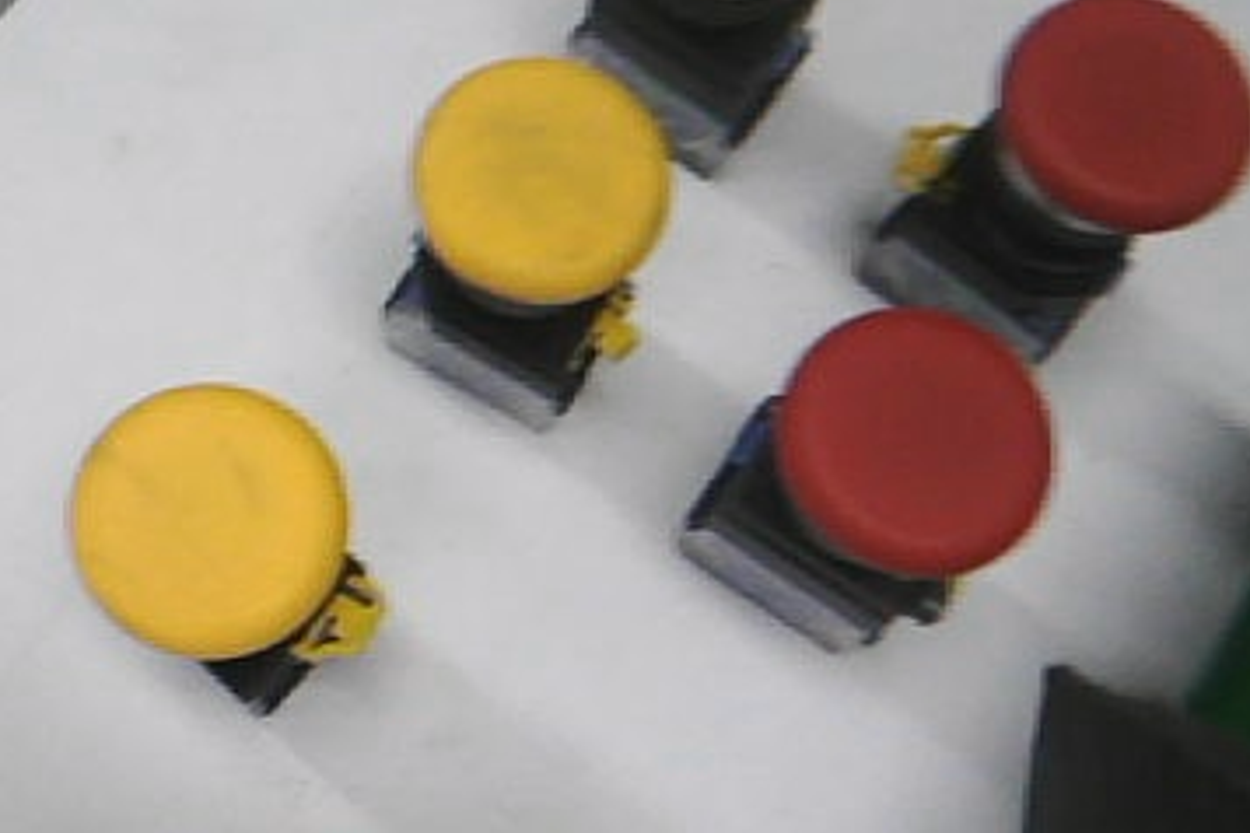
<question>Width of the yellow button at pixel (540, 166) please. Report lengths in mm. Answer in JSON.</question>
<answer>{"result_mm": 36}</answer>
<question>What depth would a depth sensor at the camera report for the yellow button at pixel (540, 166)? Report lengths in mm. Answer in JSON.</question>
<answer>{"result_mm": 247}</answer>
